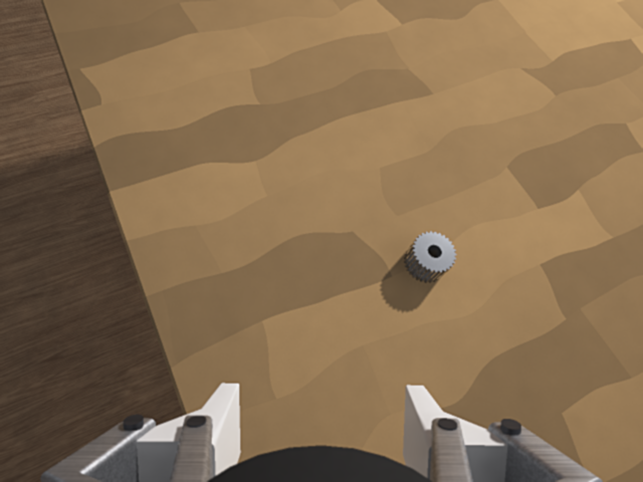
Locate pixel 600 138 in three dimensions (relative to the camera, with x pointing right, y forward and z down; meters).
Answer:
(0.244, 0.367, -0.090)

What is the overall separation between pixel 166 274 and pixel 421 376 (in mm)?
171

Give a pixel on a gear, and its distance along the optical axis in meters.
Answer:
(424, 262), 0.269 meters

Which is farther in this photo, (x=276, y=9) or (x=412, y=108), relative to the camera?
(x=276, y=9)

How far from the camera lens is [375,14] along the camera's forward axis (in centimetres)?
40.1

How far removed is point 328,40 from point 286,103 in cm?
8.6

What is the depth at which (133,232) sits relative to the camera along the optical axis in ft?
0.897

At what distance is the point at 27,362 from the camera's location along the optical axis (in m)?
0.808

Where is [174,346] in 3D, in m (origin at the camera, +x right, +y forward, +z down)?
(-0.086, 0.246, 0.062)

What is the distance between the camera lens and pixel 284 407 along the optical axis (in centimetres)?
23.9

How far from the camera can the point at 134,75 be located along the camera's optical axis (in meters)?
0.331

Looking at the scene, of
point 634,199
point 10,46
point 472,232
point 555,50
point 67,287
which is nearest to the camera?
point 472,232

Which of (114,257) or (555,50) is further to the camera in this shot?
(114,257)

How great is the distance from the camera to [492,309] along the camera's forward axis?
0.282 m

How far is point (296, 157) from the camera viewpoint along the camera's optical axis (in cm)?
31.7

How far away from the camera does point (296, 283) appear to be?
0.273 metres

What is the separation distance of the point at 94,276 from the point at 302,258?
2.550 feet

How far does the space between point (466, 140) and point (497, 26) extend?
15.8 centimetres
